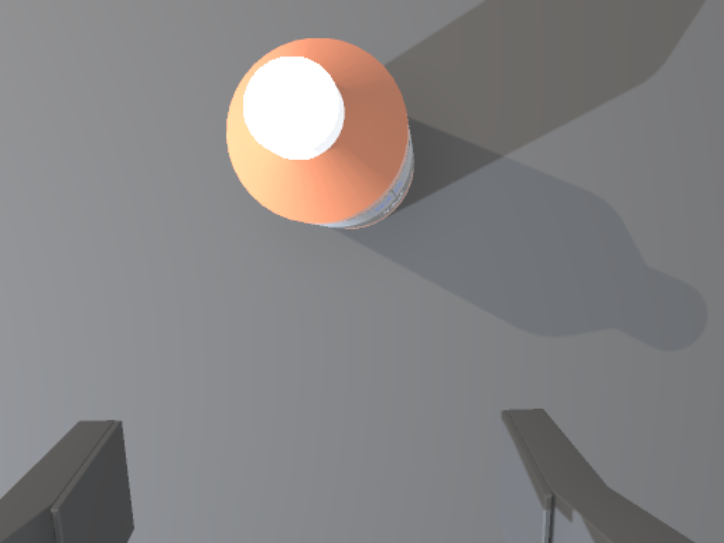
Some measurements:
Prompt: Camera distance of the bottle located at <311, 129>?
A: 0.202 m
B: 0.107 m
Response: A: 0.202 m

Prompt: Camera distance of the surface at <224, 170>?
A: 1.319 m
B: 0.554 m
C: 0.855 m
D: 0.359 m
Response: D: 0.359 m

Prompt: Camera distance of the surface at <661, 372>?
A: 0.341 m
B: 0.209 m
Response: A: 0.341 m

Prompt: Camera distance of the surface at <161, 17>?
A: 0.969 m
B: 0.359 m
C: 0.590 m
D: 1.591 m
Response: B: 0.359 m

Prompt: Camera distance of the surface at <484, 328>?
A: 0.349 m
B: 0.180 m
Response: A: 0.349 m

